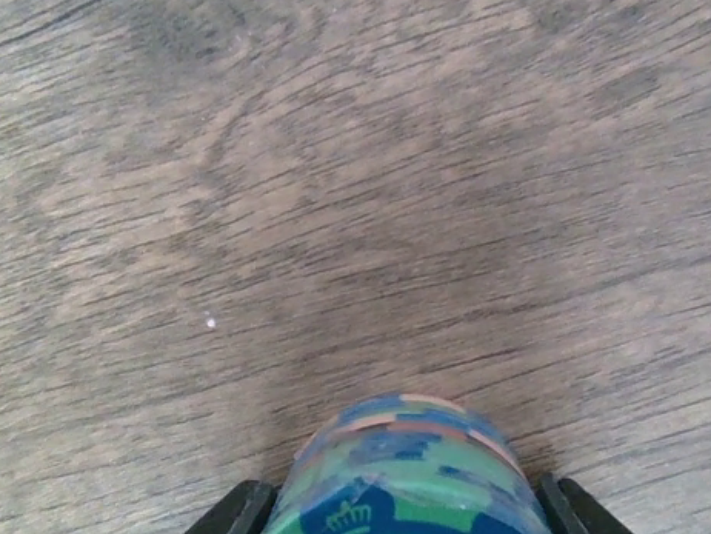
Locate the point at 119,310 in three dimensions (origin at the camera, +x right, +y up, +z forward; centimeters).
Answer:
(-3.8, -0.7, 10.0)

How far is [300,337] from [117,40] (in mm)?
55

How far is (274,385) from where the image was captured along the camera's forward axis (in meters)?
0.097

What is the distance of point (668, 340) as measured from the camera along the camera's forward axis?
0.299 feet

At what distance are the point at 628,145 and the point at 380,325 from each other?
4.8 centimetres

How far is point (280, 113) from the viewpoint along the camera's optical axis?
9.6cm

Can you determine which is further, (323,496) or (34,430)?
(34,430)

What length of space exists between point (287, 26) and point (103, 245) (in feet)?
0.149

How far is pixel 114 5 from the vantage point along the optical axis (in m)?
0.099

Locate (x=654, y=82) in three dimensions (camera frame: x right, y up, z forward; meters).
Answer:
(0.046, 0.028, 0.091)

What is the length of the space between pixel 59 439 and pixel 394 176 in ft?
0.231

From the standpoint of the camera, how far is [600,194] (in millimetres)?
92

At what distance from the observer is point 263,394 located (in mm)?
98

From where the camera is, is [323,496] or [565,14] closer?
[323,496]

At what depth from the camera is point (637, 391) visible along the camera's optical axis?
0.301 feet

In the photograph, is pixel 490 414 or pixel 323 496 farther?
pixel 490 414

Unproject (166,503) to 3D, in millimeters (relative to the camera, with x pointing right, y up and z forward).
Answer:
(-31, -39, 100)

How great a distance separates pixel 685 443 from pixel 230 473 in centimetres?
7.4

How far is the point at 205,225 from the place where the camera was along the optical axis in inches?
3.86

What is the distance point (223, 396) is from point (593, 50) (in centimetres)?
8.0

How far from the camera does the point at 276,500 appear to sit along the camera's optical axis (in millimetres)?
83
